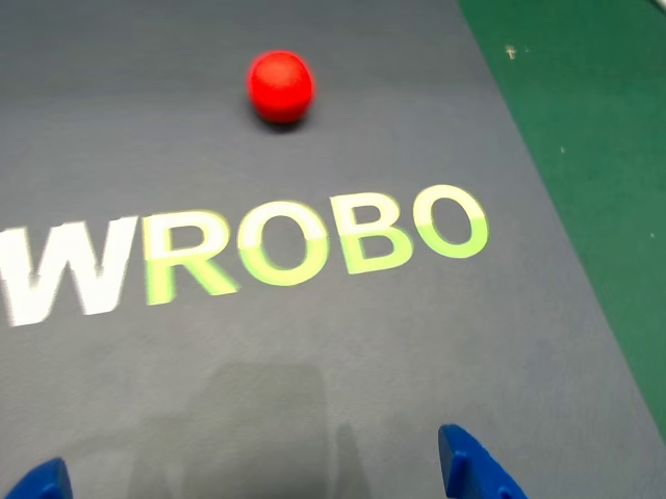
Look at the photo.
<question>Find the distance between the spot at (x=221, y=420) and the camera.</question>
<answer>13.4 centimetres</answer>
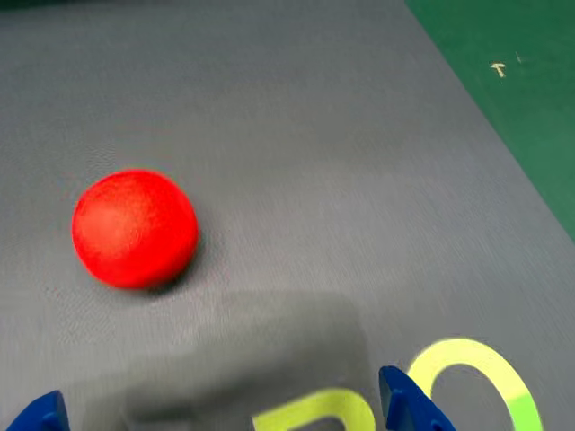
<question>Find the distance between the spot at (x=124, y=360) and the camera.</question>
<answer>9.0 centimetres</answer>
